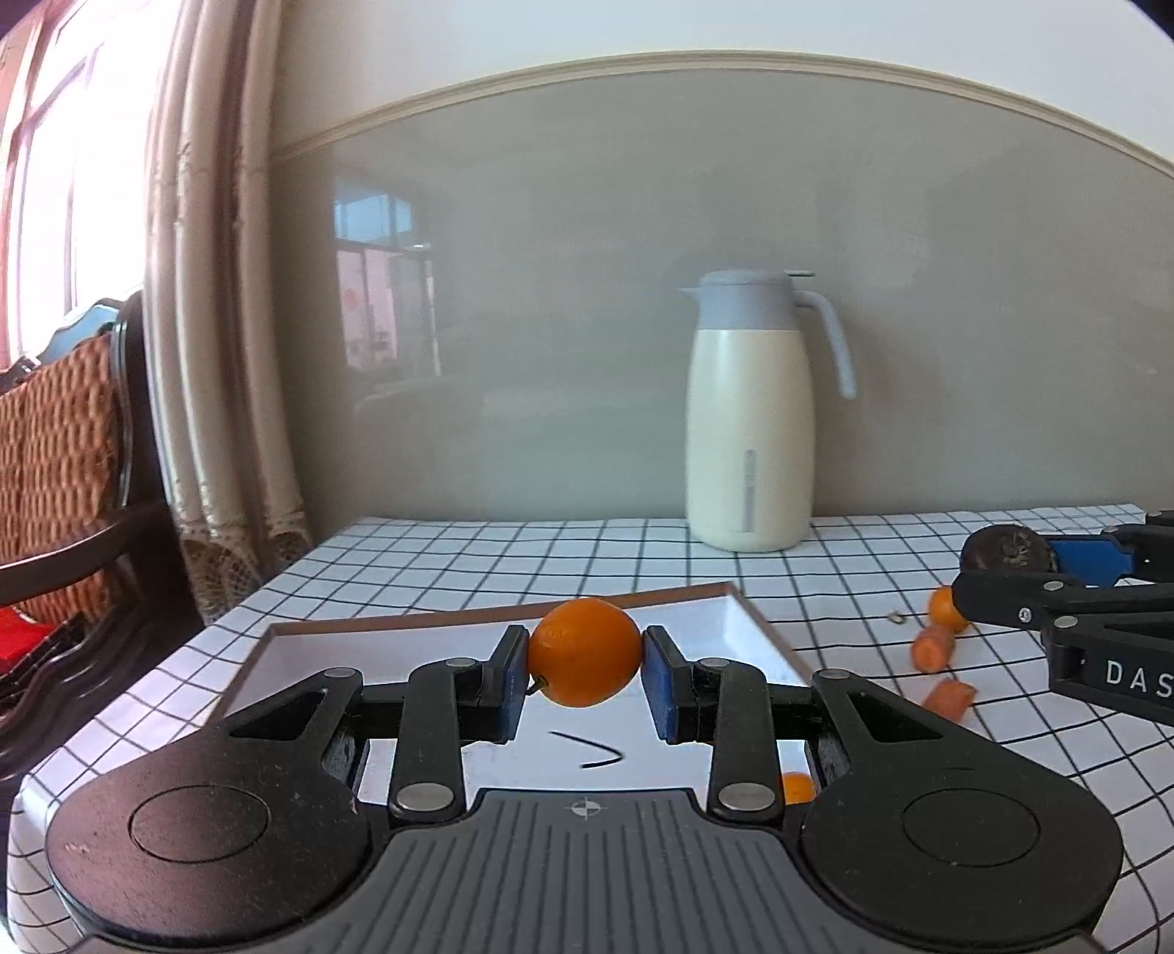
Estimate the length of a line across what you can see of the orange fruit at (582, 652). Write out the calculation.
True size ≈ 3.1 cm
Endpoints: (536, 682), (633, 621)
Size in pixels = √((633 - 536)² + (682 - 621)²) = 115 px
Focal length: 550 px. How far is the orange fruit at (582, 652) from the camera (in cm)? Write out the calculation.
Depth = focal length × true size / size in pixels = 550 × 3.1 / 115 = 14.8 cm
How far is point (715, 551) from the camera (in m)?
0.54
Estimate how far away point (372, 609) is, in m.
0.46
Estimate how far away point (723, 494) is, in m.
0.52
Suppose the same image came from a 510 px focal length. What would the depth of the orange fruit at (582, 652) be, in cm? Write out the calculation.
Depth = focal length × true size / size in pixels = 510 × 3.1 / 115 = 13.7 cm
